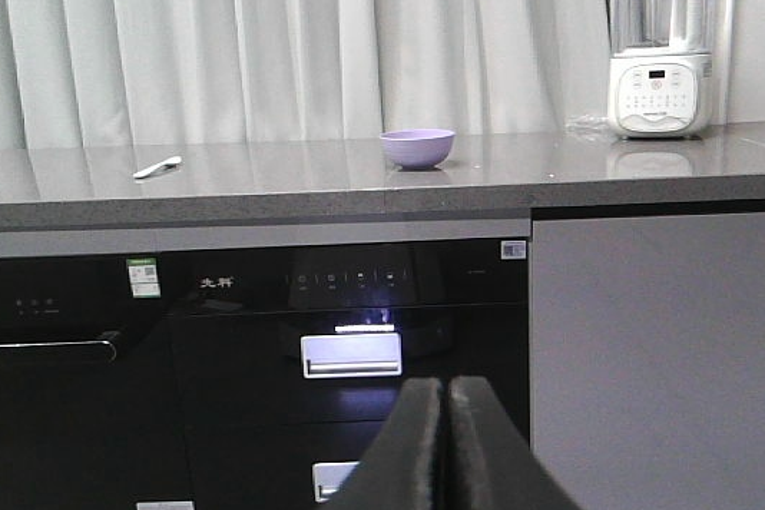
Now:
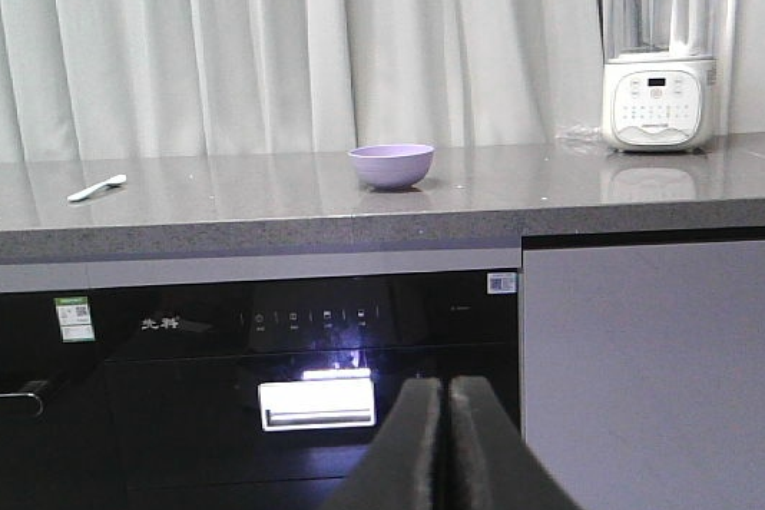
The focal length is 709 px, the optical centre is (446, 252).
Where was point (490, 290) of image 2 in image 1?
[503, 255]
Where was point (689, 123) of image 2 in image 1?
[687, 112]
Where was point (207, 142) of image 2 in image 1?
[247, 129]
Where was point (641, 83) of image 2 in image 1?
[642, 75]
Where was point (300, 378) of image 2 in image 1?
[336, 332]
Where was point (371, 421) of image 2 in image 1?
[398, 371]
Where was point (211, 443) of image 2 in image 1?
[258, 389]
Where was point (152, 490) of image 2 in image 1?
[207, 430]
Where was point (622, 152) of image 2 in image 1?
[626, 139]
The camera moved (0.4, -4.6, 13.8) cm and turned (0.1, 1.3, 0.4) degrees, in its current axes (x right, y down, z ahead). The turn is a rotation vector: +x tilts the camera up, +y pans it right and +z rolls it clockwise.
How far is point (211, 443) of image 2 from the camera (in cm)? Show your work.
Same point in image 1: (258, 389)
Lens distortion: small
Without the rotation = (258, 389) rotated by (-0.1, -1.3, -0.4) degrees = (242, 393)
Disparity in y = 393 − 443 = -50 px
Pixels from centre = 393 − 252 = 141 px
Depth = (focal length × move down − pixels from centre × move ahead) / disparity = (709 × (-4.6) − 141 × 13.8) / (-50) = (-3261.4 − 1945.8) / (-50) = -5207.2 / (-50) = 104.1 cm
